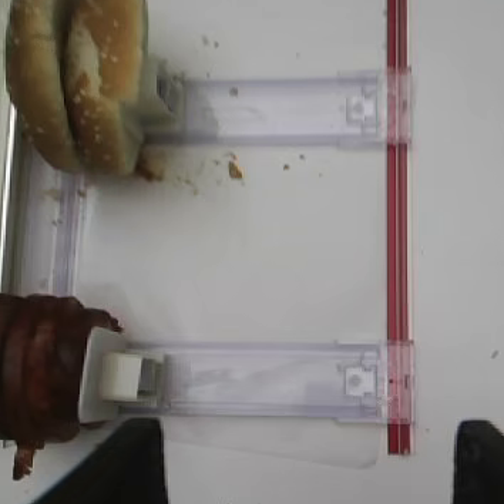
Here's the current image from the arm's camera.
So how far away from us is the red strip in this picture (centimeters)? Answer: 35.6 centimeters.
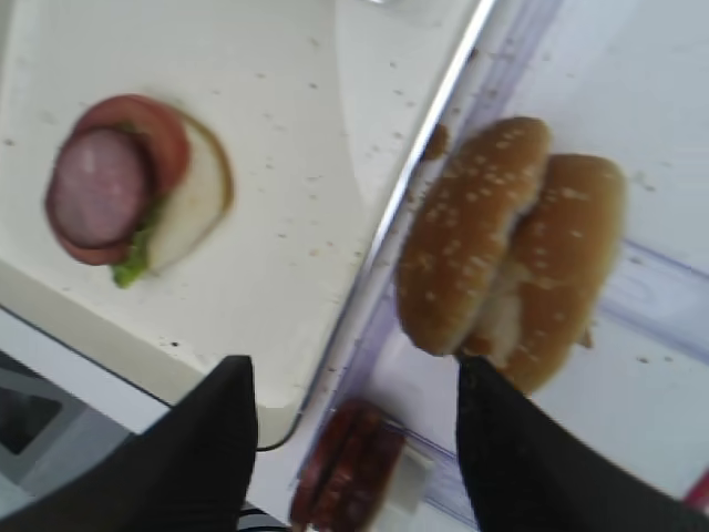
So how far away from us is the red tomato slice near [153, 121] in this picture (centimeters)? Answer: 25.5 centimeters.
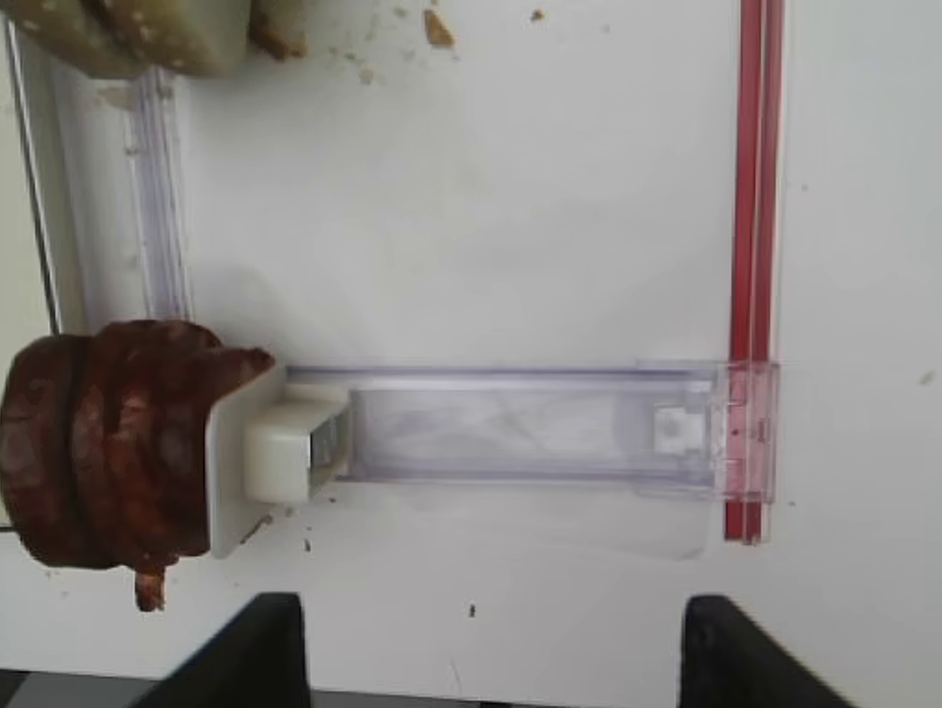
So how far away from us is the red strip near [760, 63] in this picture (centimeters)? Answer: 22.2 centimeters.
